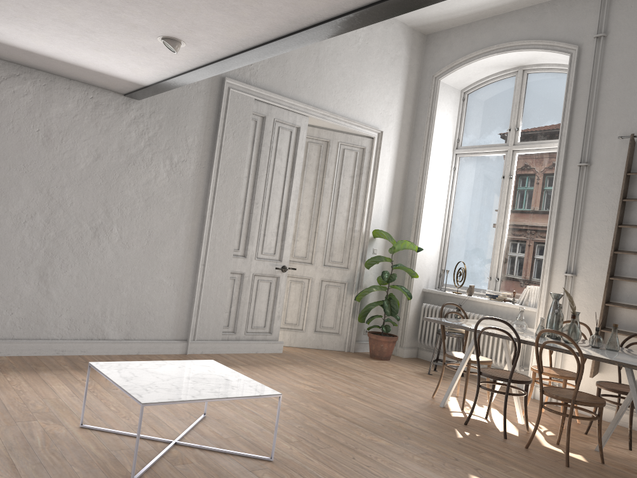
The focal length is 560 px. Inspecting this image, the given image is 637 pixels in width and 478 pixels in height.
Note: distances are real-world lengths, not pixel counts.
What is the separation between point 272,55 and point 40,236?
2.77 m

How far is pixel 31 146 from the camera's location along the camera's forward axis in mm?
4845

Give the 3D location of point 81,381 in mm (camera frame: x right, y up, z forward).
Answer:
(-1835, -1104, 4354)

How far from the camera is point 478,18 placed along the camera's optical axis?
714 centimetres

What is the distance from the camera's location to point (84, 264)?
17.0 feet

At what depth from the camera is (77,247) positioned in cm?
514

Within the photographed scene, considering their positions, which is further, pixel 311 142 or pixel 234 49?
pixel 311 142

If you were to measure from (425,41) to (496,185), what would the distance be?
2278 millimetres

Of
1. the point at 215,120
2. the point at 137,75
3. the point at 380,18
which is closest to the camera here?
the point at 380,18

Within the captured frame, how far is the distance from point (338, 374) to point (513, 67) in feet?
14.7

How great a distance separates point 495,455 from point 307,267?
12.1ft

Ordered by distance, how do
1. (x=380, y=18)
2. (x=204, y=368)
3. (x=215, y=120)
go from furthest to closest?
(x=215, y=120) → (x=204, y=368) → (x=380, y=18)

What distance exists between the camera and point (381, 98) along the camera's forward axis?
7.41 meters

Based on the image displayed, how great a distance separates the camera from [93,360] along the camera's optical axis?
5.08 meters

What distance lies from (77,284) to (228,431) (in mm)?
2349

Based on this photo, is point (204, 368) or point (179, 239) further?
point (179, 239)

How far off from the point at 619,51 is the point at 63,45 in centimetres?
522

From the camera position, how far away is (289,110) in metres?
6.54

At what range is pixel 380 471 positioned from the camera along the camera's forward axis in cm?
335

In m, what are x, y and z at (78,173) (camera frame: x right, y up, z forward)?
(-2.18, 0.59, 5.10)

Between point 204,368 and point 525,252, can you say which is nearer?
point 204,368

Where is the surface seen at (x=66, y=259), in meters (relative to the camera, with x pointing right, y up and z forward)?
(-2.28, -0.18, 5.08)

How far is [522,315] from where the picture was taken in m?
4.91
